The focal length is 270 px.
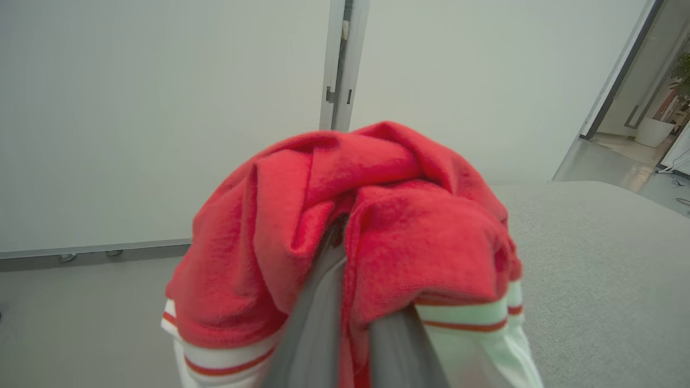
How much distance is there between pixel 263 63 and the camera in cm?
57.1

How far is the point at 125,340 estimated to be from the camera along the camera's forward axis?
52.9 centimetres

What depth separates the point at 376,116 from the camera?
71.8 centimetres

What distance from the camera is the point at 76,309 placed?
564mm

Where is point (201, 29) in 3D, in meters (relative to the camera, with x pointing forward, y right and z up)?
(0.505, -0.281, 0.323)

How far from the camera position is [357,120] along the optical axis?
27.88 inches

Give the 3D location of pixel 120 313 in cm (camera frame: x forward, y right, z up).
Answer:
(57.7, -50.7, -27.1)

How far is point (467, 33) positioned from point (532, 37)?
227 mm

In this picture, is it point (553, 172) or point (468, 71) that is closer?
point (468, 71)

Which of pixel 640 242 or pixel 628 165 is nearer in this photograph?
pixel 640 242

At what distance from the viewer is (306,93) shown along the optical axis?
633 millimetres

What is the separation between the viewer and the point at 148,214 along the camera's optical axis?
2.153 feet

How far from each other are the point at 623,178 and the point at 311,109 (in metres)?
3.114

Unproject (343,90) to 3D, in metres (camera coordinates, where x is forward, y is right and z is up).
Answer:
(0.660, -0.002, 0.259)

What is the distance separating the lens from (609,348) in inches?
10.22

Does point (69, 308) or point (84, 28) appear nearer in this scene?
point (84, 28)

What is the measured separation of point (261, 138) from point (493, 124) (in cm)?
72.5

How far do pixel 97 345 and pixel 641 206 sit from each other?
1.309m

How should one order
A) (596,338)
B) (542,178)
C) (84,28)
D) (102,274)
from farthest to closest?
(542,178) > (102,274) > (84,28) > (596,338)

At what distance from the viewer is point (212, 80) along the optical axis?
0.556m

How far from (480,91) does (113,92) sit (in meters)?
0.910

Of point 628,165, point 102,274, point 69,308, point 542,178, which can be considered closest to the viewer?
point 69,308

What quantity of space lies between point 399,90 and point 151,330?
0.819 meters
